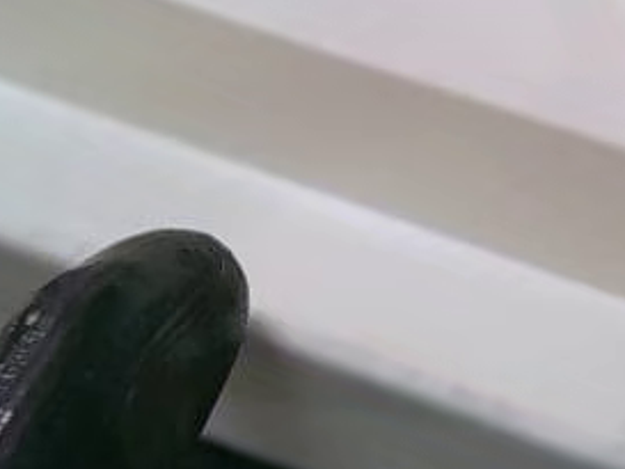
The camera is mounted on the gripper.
Query: How far back from the lens is point (x=289, y=147)?
Result: Approx. 0.139 metres
Query: Give me the range from the camera to point (x=301, y=156).
Result: Approx. 0.139 metres
Query: Tell me if point (x=287, y=72) is nearer to the camera than 0.2 metres. Reply YES or NO.
Result: YES
Query: Tell me if point (x=468, y=152) is beyond 0.32 metres from the camera. Reply YES or NO.
Result: NO
Query: I'd like to know which is nearer the camera: point (x=273, y=424) or point (x=374, y=106).
Result: Point (x=273, y=424)
Query: What's the camera's distance to point (x=159, y=159)?
Result: Approx. 0.141 metres
